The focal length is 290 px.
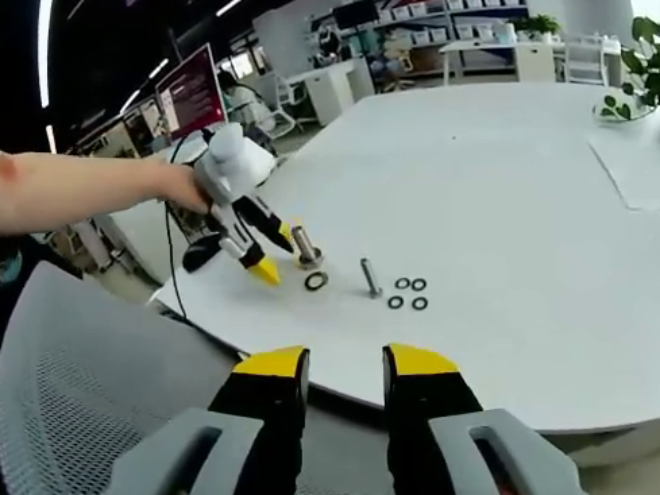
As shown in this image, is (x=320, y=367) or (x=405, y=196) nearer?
(x=320, y=367)

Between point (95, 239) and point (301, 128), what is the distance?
347.1 cm

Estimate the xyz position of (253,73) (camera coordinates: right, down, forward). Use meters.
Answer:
(-1.649, -3.614, 4.995)

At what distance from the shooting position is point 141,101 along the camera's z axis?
13.339 feet

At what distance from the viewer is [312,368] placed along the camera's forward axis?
0.973 feet

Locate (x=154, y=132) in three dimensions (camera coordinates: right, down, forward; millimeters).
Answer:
(-3240, -2016, 4167)

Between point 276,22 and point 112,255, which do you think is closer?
point 112,255

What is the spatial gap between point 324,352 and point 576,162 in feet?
1.806

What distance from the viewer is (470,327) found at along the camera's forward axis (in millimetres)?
265

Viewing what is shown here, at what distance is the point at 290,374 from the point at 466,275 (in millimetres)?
287

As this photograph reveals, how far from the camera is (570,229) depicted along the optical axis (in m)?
0.287

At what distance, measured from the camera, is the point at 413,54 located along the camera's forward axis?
4.165 m

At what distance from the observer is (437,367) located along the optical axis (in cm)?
9.1

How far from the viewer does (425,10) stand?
3.584m

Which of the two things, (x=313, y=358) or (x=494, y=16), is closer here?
(x=313, y=358)

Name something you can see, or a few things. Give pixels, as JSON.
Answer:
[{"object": "mesh chair", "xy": [73, 425]}]

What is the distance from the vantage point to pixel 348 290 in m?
0.368

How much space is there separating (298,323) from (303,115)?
4.389m
